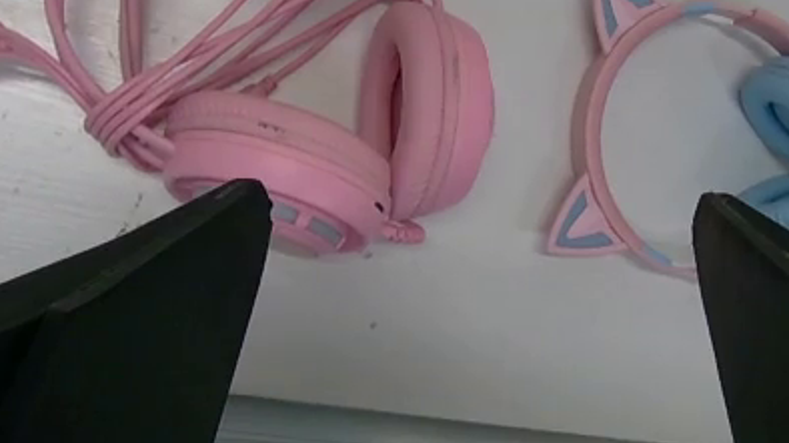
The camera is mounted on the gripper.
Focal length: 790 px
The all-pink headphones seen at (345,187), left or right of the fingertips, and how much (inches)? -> 2.5 inches left
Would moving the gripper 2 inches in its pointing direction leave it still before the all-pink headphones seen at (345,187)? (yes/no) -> yes
